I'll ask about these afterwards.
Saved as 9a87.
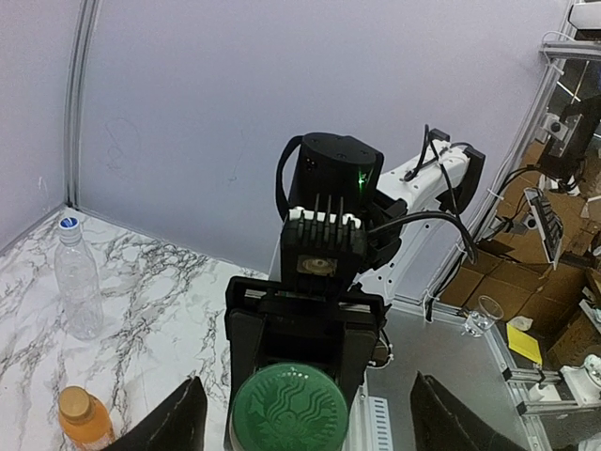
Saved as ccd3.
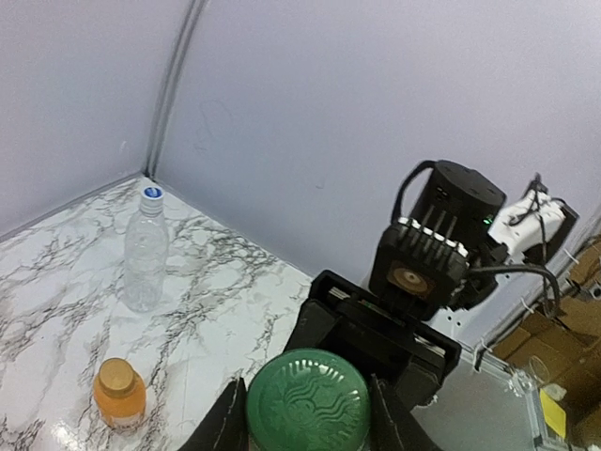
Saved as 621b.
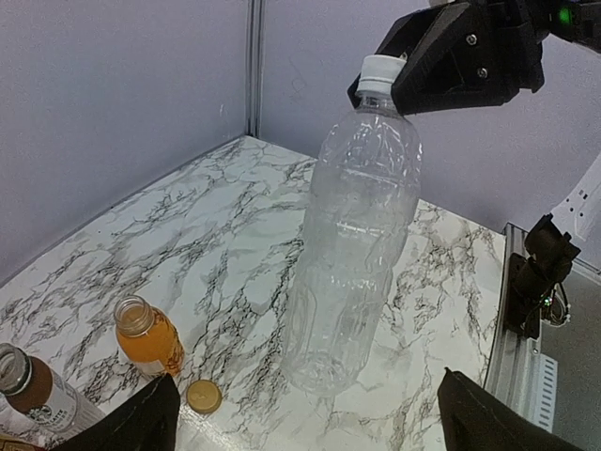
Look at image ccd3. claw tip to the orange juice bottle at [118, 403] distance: 29 cm.
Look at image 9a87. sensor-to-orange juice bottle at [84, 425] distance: 24 cm.
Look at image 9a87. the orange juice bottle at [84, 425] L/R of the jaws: Left.
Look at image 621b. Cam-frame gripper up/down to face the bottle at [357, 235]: Up.
